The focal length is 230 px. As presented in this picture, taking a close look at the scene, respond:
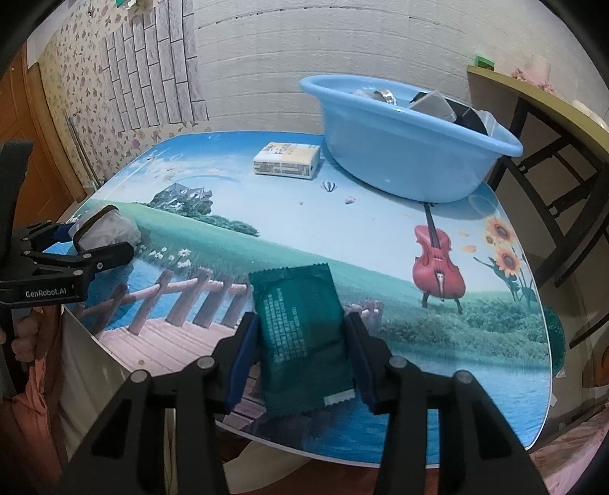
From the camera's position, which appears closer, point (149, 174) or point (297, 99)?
point (149, 174)

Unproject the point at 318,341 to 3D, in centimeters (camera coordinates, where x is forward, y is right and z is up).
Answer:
(10.6, 0.8, -4.1)

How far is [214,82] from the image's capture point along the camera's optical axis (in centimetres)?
62.8

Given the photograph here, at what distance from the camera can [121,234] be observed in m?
0.157

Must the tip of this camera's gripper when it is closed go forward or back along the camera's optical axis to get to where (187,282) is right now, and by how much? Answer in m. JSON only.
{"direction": "forward", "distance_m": 0.020}

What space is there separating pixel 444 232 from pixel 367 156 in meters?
0.097

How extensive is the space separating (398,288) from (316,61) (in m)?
0.722

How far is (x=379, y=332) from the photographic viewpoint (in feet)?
0.411

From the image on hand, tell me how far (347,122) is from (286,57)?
0.630 m

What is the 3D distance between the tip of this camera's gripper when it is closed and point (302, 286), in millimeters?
20

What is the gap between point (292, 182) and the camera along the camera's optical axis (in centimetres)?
22.7

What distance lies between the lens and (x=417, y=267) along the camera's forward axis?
15.7 cm

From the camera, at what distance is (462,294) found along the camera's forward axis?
5.50 inches

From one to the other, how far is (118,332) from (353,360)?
0.153 m

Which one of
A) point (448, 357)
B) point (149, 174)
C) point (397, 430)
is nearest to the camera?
point (397, 430)

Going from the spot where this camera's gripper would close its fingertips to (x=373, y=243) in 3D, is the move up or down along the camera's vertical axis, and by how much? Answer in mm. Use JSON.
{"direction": "up", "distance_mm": 46}

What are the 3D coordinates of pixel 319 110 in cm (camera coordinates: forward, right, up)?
(65.9, 5.8, 47.8)

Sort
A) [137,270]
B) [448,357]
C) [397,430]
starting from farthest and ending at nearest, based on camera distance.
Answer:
[137,270] → [448,357] → [397,430]

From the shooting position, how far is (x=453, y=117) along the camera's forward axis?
14.3 cm

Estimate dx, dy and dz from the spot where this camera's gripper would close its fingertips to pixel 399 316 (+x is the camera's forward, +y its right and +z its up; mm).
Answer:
(3, 59, -1)

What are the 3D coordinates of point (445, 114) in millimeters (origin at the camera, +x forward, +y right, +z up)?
(145, 123, 121)

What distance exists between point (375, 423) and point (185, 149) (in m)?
0.408

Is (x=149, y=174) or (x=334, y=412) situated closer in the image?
(x=334, y=412)

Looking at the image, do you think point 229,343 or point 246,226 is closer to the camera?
point 229,343

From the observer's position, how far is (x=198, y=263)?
6.29 inches

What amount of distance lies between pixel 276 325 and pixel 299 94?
2.497 feet

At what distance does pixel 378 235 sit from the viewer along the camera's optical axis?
17.8cm
